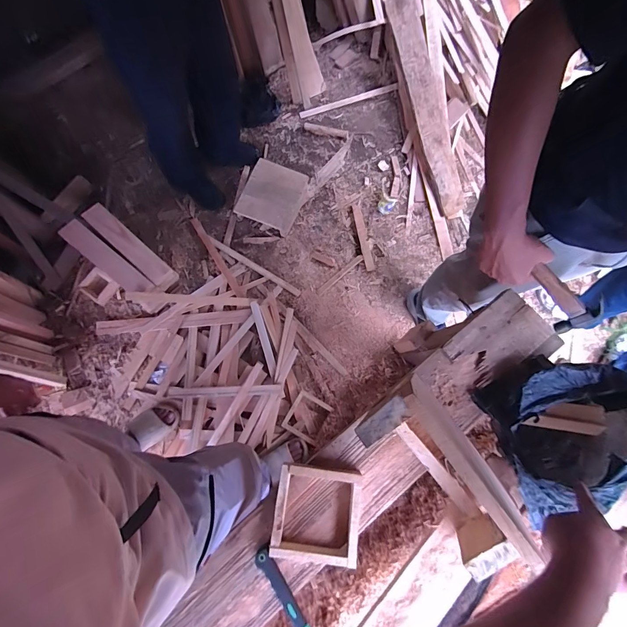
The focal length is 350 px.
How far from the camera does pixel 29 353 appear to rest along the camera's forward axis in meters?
1.311

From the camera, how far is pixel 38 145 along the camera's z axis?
5.532 feet

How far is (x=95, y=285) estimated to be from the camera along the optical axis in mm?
1395

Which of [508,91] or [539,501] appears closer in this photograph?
[508,91]

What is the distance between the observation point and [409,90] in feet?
4.512

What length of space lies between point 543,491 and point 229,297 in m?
1.127

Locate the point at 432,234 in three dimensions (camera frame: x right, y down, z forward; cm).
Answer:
(49.3, -32.7, 143.9)

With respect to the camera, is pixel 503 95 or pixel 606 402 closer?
pixel 503 95

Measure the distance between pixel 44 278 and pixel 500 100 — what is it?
5.172 feet

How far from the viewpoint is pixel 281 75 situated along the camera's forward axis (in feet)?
4.842

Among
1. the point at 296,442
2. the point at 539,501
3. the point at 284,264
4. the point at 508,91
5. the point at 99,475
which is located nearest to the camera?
the point at 99,475

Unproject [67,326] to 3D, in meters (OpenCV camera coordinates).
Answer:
(-0.968, 0.053, 1.368)

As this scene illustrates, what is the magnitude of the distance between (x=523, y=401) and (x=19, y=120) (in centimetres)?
240.2

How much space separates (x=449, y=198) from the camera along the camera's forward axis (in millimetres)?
1412

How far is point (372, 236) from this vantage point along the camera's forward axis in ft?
4.705

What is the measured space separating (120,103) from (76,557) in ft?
6.131

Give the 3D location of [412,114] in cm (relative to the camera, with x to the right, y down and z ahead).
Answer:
(41.3, -83.2, 145.1)

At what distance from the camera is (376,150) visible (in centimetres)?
147.7

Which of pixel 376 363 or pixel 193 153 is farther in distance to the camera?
pixel 193 153

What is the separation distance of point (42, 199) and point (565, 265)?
175.2cm

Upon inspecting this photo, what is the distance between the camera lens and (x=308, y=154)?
4.851 ft

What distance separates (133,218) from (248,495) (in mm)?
1278

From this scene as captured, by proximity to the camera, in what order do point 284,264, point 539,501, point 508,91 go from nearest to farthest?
point 508,91 → point 539,501 → point 284,264
